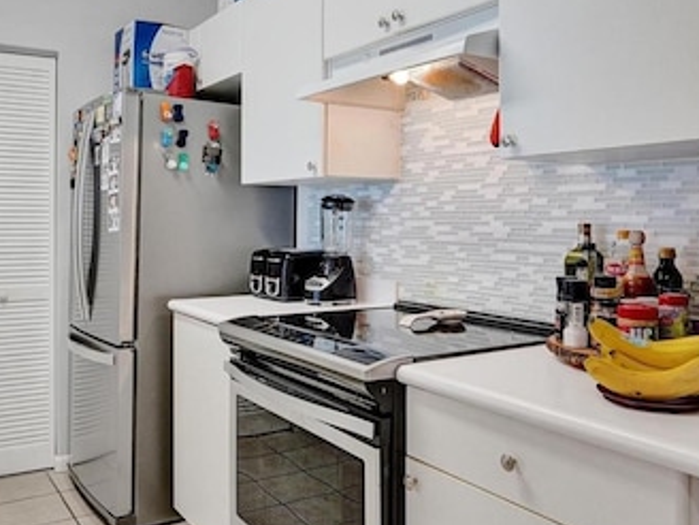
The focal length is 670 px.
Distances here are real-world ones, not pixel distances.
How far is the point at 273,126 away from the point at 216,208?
488mm

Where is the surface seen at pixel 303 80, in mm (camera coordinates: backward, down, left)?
(-2341, -646, 164)

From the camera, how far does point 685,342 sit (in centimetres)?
125

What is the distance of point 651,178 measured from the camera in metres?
1.70

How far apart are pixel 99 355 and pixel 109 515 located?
619 millimetres

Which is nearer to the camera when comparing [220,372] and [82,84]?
[220,372]

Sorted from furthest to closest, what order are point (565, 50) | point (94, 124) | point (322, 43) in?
point (94, 124) → point (322, 43) → point (565, 50)

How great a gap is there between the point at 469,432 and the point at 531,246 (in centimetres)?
86

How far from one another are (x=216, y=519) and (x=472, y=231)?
4.25 ft

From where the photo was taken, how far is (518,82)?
61.6 inches

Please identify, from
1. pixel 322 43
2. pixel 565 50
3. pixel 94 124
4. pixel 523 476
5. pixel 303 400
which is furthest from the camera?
pixel 94 124

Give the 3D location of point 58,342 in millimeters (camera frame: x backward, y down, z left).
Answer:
(-3291, 389, 1435)

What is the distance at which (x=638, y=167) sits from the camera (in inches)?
68.1

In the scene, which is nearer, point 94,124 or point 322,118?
point 322,118

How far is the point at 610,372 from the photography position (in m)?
1.21

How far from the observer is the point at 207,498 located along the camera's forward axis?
238 centimetres

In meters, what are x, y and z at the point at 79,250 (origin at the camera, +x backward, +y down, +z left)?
(-2.91, -0.05, 1.19)

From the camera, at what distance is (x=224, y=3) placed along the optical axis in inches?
117

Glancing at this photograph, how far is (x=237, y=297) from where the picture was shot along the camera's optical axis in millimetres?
2786

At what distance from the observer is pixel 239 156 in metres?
2.87

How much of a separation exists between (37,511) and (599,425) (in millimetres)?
2588

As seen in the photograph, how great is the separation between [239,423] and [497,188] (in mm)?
1078

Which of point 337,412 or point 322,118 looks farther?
point 322,118
